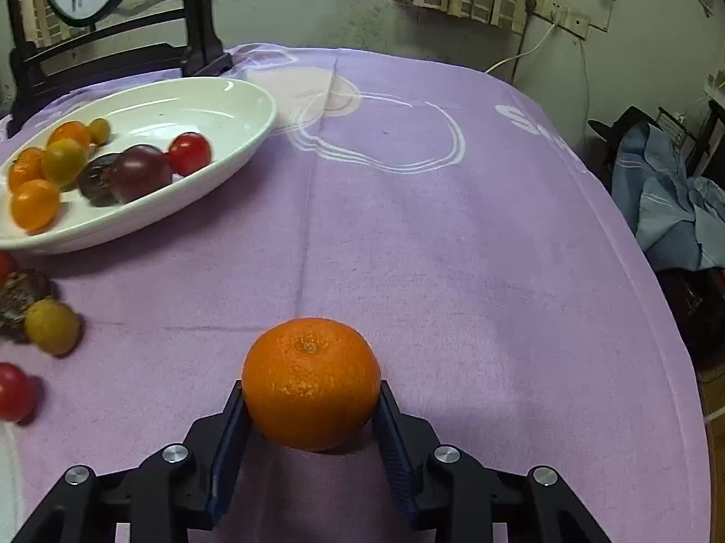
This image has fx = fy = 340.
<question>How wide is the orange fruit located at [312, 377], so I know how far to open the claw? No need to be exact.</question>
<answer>About 4 centimetres</answer>
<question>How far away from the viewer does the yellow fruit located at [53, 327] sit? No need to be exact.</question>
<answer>About 12 centimetres</answer>
